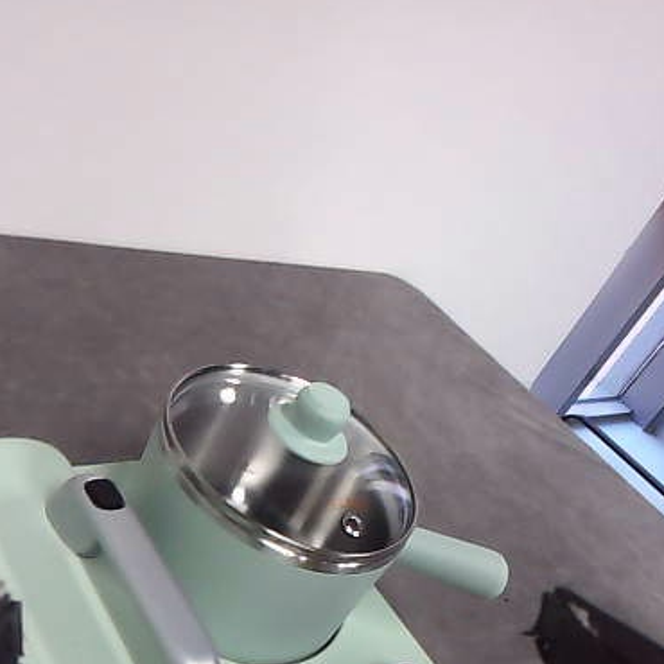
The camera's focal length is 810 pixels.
Input: how long is the lid
Output: 15.5 cm
Input: Does the smooth mint-green knob at (311, 422) stretch wider than 1.9 cm? Yes or no?
Output: yes
Input: What is the direct line distance between the smooth mint-green knob at (311, 422) and the lid at (271, 447)?
Output: 2.5 cm
